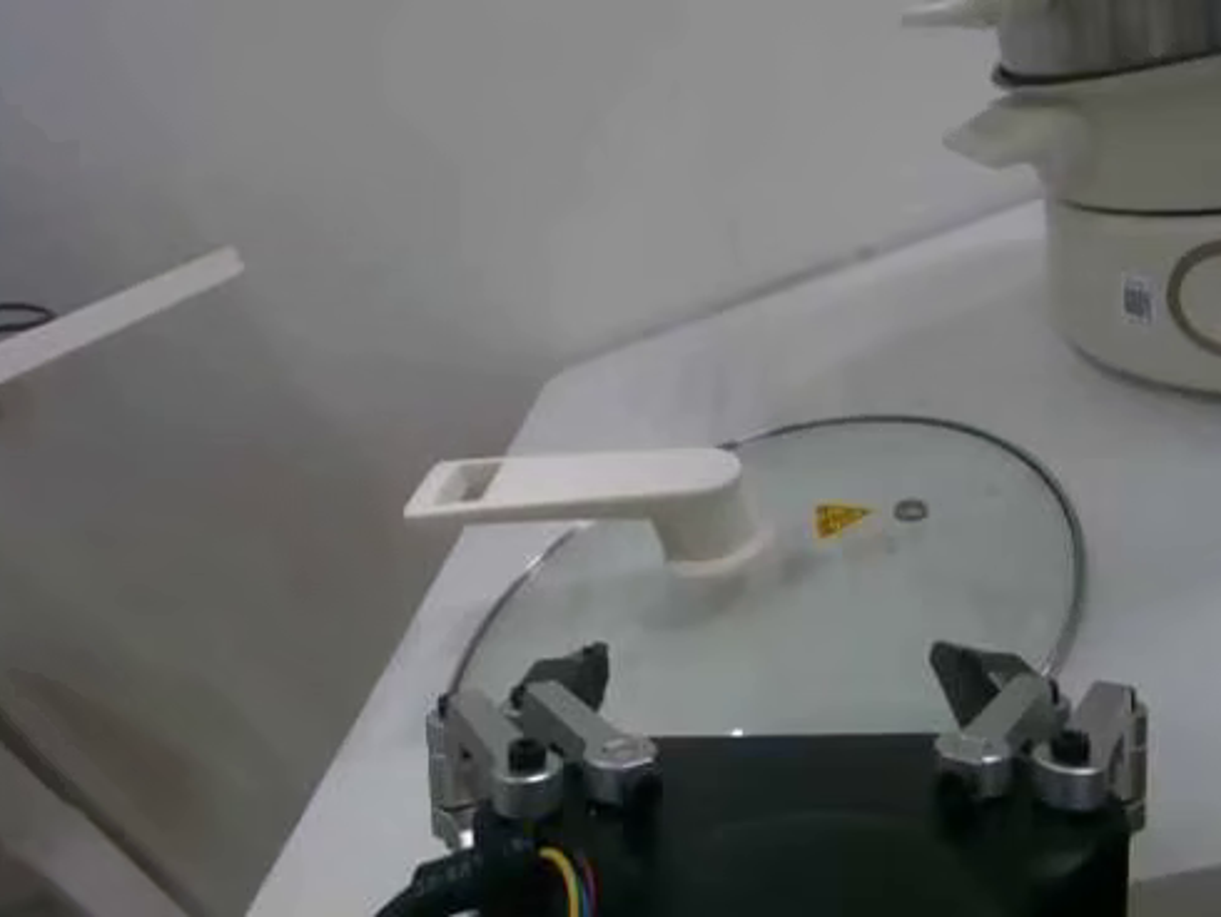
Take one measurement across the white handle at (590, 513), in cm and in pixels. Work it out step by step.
Actual size ≈ 14.7 cm
Edges: (404, 513), (756, 513)
Apparent size = 756 − 404 = 352 px
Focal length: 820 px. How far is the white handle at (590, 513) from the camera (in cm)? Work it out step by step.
Distance from the camera = focal length × actual size ÷ apparent size = 820 × 14.7 ÷ 352 = 34.2 cm
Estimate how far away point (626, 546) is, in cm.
44.8
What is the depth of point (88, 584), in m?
0.930
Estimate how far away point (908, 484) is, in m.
0.400
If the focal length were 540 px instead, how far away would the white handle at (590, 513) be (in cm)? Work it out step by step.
Distance from the camera = focal length × actual size ÷ apparent size = 540 × 14.7 ÷ 352 = 22.6 cm
